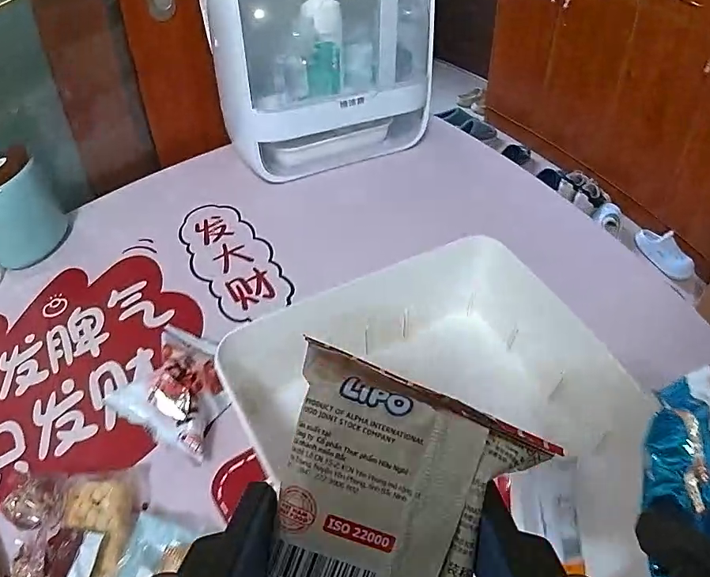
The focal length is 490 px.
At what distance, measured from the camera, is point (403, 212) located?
22.29 inches

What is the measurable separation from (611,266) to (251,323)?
0.404m

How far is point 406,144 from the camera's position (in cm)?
65.7

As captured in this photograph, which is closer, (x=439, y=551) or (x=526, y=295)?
(x=439, y=551)

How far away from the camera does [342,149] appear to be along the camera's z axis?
2.019 ft

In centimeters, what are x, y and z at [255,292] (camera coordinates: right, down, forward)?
(-9.8, 0.3, 47.9)

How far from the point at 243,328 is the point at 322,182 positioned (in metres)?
0.327

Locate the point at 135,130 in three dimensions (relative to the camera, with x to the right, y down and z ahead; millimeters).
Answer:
(-319, -245, 643)

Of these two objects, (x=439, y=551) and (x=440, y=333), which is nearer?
(x=439, y=551)

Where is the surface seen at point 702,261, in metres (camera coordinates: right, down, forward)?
(1.333, -0.166, 1.539)

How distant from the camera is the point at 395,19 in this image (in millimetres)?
515

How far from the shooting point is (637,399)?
290mm

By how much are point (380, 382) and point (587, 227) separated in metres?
0.535

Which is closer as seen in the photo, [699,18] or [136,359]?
[136,359]

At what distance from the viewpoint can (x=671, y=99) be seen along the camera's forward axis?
1403 mm

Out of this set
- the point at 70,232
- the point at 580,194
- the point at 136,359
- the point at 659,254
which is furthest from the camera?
the point at 580,194

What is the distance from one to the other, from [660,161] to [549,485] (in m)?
1.738

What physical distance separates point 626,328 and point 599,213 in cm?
147.2

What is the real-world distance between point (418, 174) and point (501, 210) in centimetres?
12.0

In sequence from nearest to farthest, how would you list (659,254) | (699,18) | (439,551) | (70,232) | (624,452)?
(439,551)
(624,452)
(70,232)
(699,18)
(659,254)

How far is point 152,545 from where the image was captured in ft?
0.900

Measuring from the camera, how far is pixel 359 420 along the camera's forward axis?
0.106m

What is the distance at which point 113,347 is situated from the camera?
17.15 inches
